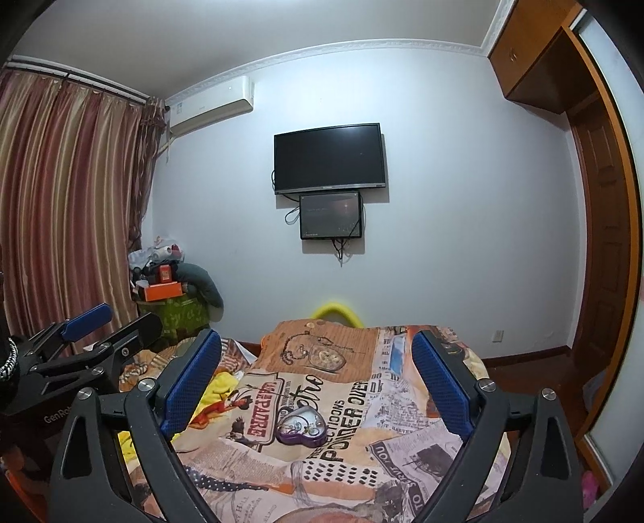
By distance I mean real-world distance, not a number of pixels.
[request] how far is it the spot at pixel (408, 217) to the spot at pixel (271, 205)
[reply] 0.93 m
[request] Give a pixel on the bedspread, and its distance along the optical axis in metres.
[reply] (403, 423), 0.43 m
